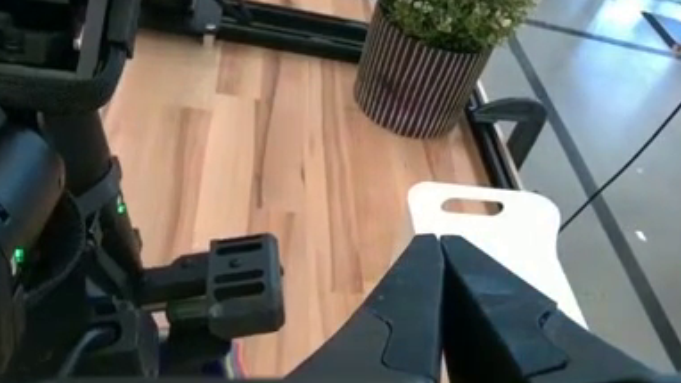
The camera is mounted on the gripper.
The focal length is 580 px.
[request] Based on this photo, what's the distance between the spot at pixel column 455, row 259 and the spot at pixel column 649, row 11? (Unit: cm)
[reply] 424.6
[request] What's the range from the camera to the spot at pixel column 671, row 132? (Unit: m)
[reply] 2.571
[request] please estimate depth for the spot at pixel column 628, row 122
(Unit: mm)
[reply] 2540
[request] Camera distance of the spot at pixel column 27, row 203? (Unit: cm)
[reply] 16.6
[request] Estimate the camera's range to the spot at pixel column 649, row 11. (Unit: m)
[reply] 3.616
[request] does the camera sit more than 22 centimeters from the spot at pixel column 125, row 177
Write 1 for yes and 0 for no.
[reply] 1
